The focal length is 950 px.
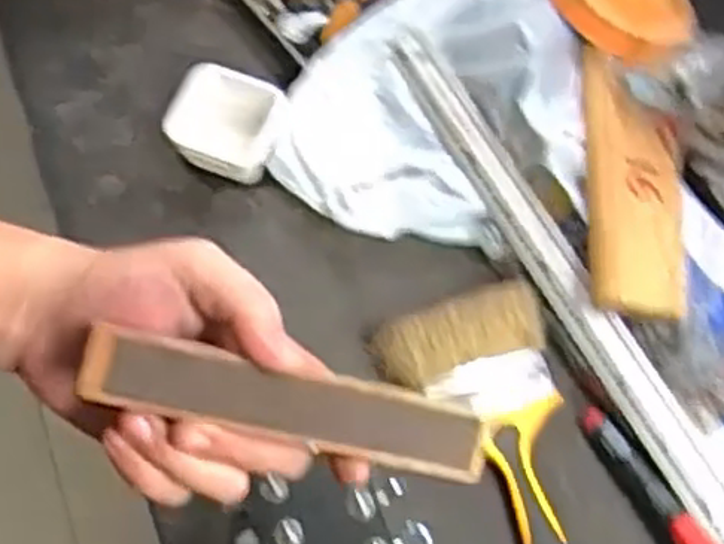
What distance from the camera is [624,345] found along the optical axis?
661 millimetres

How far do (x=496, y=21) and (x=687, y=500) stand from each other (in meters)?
0.371

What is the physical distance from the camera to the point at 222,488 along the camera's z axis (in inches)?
16.74

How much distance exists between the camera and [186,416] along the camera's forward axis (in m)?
0.410

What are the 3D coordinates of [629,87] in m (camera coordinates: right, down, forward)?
(0.189, -0.131, 0.658)

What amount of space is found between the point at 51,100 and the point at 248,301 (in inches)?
16.82

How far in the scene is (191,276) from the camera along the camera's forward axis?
41.8cm

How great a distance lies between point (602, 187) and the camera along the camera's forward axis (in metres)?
0.673

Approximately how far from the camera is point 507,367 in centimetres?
66.8

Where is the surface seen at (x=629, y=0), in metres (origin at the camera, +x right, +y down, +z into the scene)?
(0.192, -0.195, 0.671)

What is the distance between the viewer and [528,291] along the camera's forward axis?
68.5 cm

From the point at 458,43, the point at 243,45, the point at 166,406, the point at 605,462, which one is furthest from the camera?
the point at 243,45

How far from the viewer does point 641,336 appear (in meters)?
0.661

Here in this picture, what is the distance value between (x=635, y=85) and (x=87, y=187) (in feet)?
1.407

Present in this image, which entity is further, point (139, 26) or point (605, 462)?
point (139, 26)

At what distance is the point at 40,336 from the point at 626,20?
0.451 meters

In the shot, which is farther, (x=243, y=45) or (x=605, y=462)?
(x=243, y=45)

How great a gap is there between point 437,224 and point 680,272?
0.184 meters

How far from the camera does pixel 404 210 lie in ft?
2.376

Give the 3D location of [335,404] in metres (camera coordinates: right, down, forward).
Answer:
(-0.011, 0.058, 0.413)

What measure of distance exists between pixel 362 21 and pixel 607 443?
37.5 centimetres

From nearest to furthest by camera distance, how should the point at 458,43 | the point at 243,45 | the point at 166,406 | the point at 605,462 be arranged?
the point at 166,406
the point at 605,462
the point at 458,43
the point at 243,45

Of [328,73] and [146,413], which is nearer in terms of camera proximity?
[146,413]
